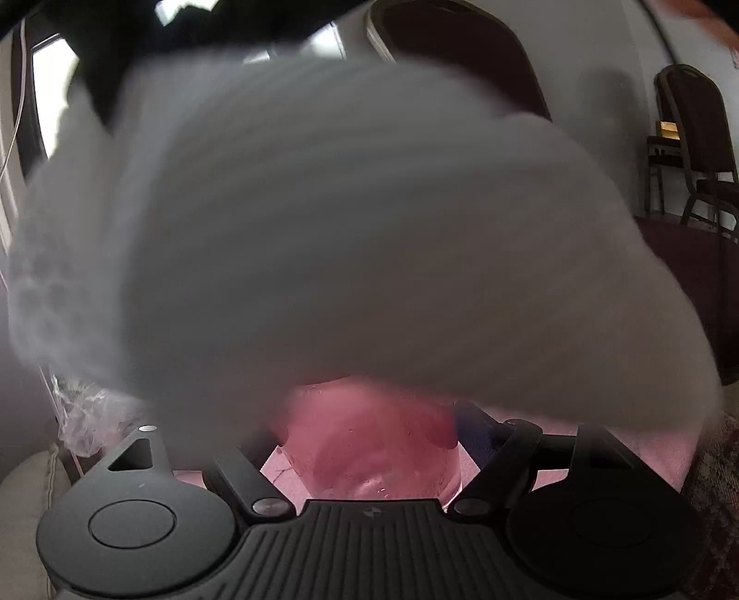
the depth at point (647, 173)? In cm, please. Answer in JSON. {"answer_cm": 134.0}
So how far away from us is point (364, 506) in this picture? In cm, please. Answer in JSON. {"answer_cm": 6.1}
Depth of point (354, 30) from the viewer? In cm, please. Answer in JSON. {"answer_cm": 36.5}
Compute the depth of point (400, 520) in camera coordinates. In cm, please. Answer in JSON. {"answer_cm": 5.6}
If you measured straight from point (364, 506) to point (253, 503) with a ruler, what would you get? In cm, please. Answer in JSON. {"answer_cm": 2.3}
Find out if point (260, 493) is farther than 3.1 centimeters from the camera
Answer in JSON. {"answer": true}
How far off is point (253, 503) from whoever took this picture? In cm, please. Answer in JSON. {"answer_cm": 6.1}
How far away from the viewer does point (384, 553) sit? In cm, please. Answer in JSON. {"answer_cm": 4.8}
